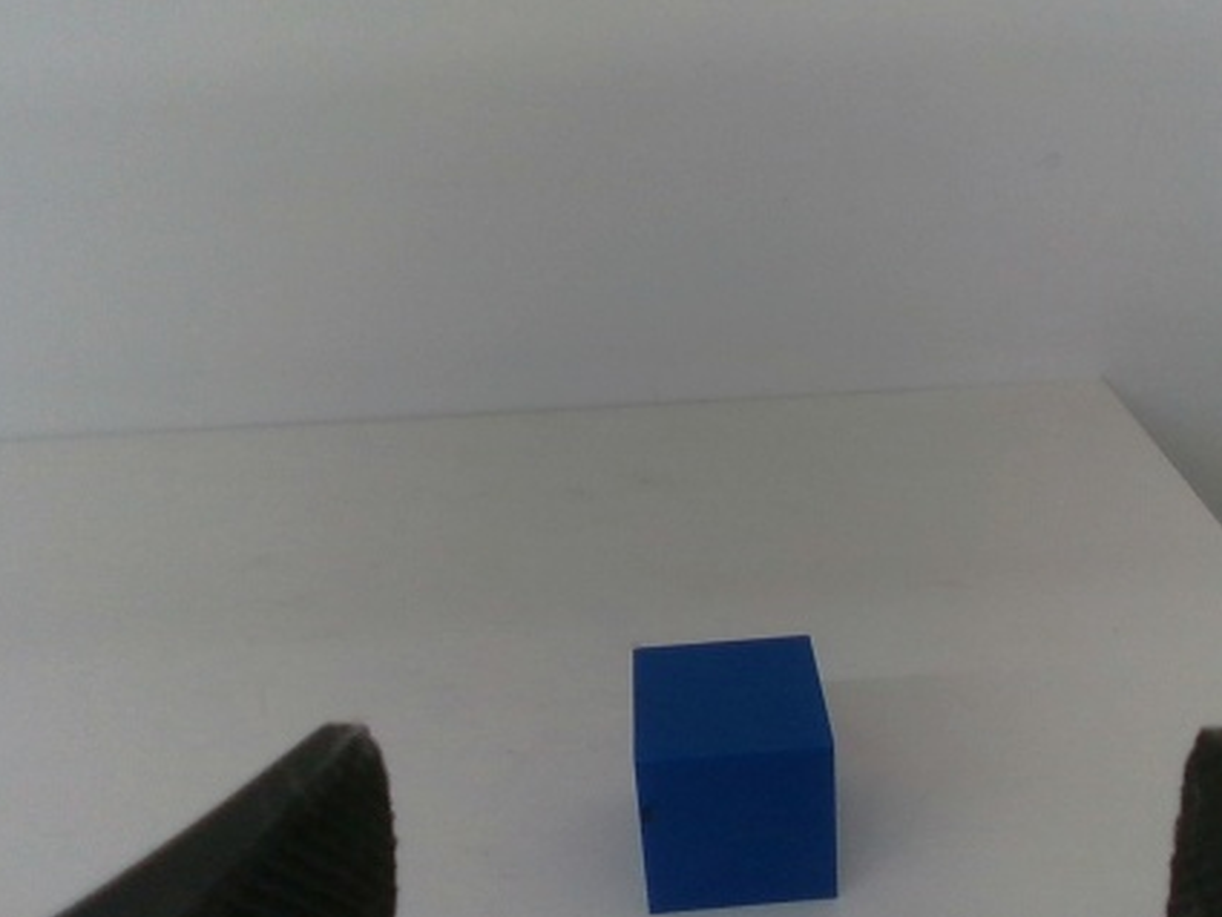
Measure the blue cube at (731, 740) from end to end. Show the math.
Physical span ≈ 6.8 cm
Edge pixels: (723, 643), (747, 904)
Span in the image = √((747 - 723)² + (904 - 643)²) = 262 px
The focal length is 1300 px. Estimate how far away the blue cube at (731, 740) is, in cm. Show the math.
Distance from the camera = focal length × physical span / span in the image = 1300 × 6.8 / 262 = 33.7 cm
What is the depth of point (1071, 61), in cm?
59.5
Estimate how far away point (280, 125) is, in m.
0.603
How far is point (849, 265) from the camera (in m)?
0.634
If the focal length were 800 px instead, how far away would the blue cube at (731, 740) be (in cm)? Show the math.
Distance from the camera = focal length × physical span / span in the image = 800 × 6.8 / 262 = 20.8 cm
